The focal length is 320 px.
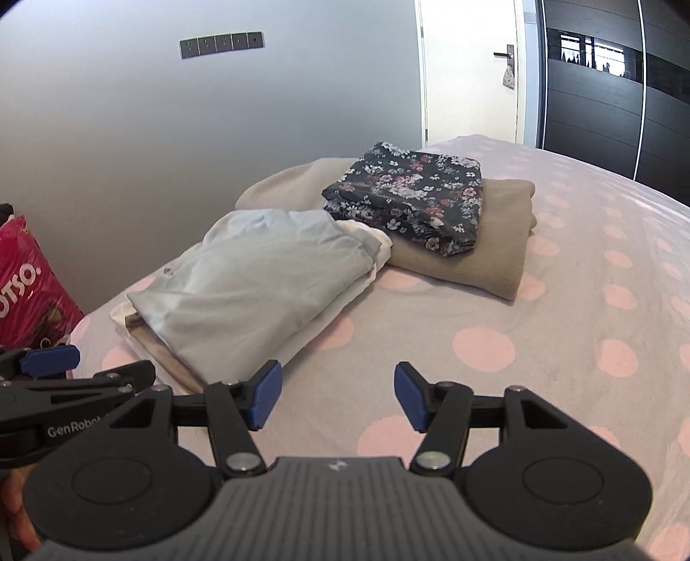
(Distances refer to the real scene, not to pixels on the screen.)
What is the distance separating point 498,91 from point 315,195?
2251mm

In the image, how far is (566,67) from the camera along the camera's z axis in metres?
1.460

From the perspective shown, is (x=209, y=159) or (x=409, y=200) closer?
(x=409, y=200)

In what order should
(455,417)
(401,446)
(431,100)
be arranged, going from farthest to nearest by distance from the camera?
(431,100) → (401,446) → (455,417)

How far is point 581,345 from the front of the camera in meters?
0.323

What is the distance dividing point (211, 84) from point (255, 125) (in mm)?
328

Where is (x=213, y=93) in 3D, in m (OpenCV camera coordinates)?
(-0.590, -0.912, 1.204)

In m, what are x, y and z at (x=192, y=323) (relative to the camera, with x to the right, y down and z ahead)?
(-0.153, 0.034, 0.307)

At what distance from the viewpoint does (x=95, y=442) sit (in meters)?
0.050

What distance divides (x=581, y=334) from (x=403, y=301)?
25.5 centimetres

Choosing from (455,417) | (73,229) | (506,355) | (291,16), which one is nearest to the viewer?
(455,417)

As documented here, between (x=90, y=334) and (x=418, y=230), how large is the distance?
57.3 cm

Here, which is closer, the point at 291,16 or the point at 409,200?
the point at 409,200

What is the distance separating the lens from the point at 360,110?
1.917m

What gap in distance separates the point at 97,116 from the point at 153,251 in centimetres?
68.8

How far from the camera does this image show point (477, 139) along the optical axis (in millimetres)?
1319

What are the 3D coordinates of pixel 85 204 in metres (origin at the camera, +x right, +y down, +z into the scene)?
(-1.058, -0.359, 0.986)

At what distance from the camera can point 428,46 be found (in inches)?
79.60

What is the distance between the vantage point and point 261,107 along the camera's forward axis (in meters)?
1.421

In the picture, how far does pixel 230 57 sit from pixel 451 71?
180.0 cm

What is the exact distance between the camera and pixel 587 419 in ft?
0.804

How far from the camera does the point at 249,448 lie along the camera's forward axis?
6.1cm
